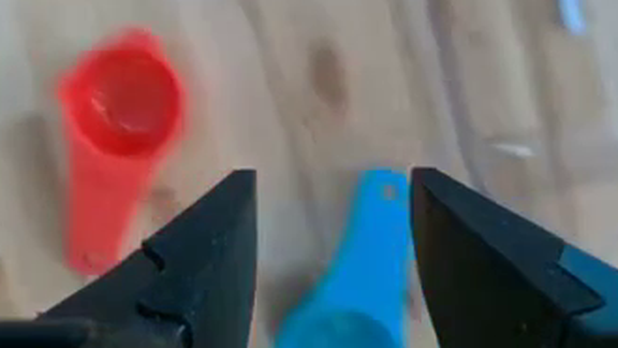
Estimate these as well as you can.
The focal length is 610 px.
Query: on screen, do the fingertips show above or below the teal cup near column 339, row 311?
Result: Above.
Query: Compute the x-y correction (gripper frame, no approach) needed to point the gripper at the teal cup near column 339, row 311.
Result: 0.017 m right / 0.156 m down.
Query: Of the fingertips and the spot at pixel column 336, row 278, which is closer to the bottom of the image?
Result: The spot at pixel column 336, row 278.
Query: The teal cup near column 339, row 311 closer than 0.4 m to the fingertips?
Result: Yes.
